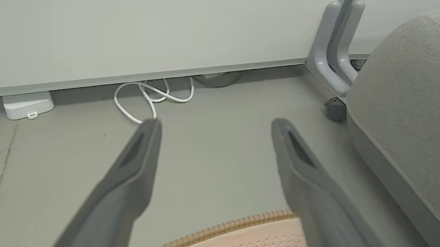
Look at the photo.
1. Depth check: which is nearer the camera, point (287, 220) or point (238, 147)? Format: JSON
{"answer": "point (287, 220)"}
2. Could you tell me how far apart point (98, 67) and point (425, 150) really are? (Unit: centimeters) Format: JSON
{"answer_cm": 61.5}
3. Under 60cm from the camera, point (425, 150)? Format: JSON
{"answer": true}
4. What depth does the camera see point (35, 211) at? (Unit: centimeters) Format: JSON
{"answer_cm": 49.2}
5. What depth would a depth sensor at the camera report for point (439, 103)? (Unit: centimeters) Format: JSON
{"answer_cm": 40.2}
